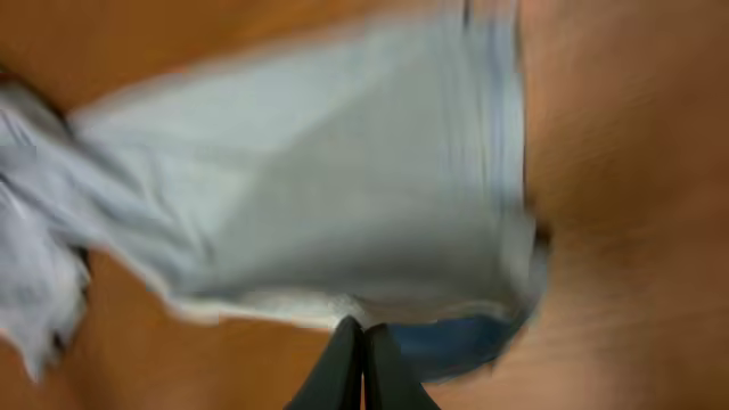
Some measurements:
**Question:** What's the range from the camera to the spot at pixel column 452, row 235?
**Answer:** Its depth is about 196 millimetres.

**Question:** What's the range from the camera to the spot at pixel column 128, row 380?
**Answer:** Its depth is about 371 millimetres.

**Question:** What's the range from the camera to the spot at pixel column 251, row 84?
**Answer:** Its depth is about 226 millimetres.

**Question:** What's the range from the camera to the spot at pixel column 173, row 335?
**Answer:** Its depth is about 321 millimetres.

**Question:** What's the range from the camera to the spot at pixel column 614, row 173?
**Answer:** Its depth is about 160 millimetres.

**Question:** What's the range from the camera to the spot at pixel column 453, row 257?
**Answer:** Its depth is about 199 millimetres.

